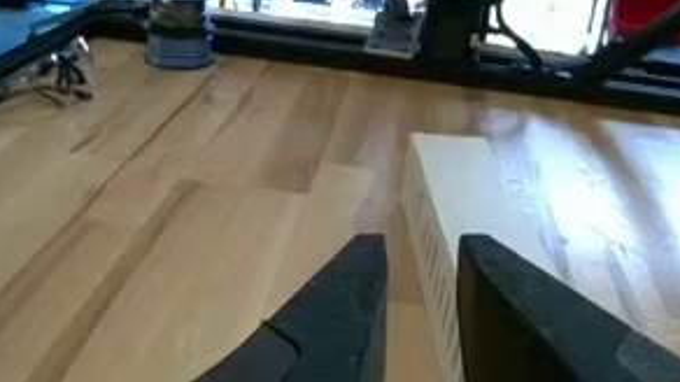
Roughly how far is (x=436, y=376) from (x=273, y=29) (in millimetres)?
515

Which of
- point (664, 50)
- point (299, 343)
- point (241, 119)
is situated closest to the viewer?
point (299, 343)

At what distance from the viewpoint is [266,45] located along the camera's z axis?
778mm

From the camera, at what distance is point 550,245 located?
1.628 feet

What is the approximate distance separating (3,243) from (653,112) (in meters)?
0.621

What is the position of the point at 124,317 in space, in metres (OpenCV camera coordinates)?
(-0.109, 0.063, 0.388)

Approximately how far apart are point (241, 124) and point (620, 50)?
16.53 inches

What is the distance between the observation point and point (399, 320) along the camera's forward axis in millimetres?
417

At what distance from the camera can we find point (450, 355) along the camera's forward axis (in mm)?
378

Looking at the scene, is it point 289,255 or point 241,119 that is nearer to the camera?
point 289,255

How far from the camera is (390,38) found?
79.0cm

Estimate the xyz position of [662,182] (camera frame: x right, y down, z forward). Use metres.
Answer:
(0.264, -0.007, 0.611)

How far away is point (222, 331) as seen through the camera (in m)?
0.383

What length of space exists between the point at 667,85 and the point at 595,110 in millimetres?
122

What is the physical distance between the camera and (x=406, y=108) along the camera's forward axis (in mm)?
703

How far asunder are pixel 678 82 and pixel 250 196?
53.6 cm

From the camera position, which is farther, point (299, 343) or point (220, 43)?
point (220, 43)

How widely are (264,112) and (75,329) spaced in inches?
12.33

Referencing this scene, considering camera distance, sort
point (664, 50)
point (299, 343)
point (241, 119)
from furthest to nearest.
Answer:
point (664, 50) → point (241, 119) → point (299, 343)

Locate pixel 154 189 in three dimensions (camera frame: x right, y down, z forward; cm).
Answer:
(-12.3, -0.1, 50.6)

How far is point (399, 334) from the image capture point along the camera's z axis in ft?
1.341

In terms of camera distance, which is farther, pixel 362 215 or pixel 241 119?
pixel 241 119

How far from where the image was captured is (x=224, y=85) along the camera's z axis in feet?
2.301
